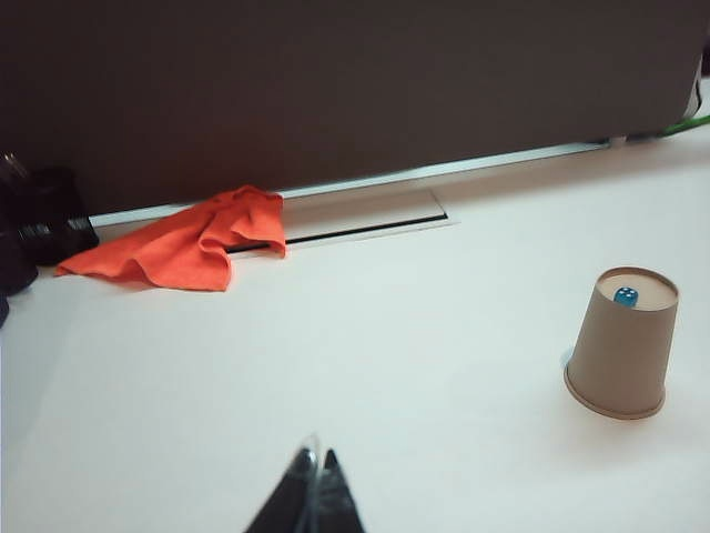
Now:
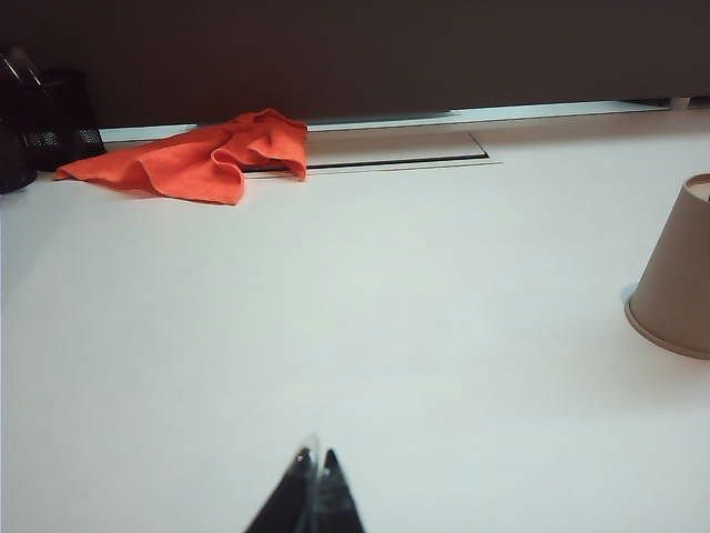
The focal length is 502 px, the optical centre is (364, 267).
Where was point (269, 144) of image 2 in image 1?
[249, 224]
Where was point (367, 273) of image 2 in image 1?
[347, 355]
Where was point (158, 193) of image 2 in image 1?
[153, 284]
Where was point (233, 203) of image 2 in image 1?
[223, 289]
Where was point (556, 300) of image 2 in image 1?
[508, 370]
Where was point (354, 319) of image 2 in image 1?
[339, 405]
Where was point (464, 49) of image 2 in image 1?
[418, 118]
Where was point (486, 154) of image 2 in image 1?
[445, 214]
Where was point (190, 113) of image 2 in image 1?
[172, 194]
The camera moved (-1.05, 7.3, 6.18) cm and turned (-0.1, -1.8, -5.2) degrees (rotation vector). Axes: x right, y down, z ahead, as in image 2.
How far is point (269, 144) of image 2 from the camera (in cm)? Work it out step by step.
Match in image 1: (249, 224)
Lens distortion: small
With the camera's turn undone = (249, 224) rotated by (0.1, 1.8, 5.2) degrees = (270, 214)
Shift in y = 214 - 144 = 70 px
Pixels from centre = 214 - 267 = -53 px
Depth = (focal length * move down - pixels from centre * move ahead) / shift = (502 * 7.3 - (-53) * 6.18) / 70 = (3664.6 - (-327.54)) / 70 = 3992.14 / 70 = 57.0 cm
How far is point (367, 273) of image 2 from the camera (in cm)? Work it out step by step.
Match in image 1: (347, 355)
Lens distortion: small
With the camera's turn undone = (347, 355) rotated by (0.1, 1.8, 5.2) degrees = (355, 353)
Shift in y = 353 - 273 = 80 px
Pixels from centre = 353 - 267 = 86 px
Depth = (focal length * move down - pixels from centre * move ahead) / shift = (502 * 7.3 - 86 * 6.18) / 80 = (3664.6 - 531.48) / 80 = 3133.12 / 80 = 39.2 cm
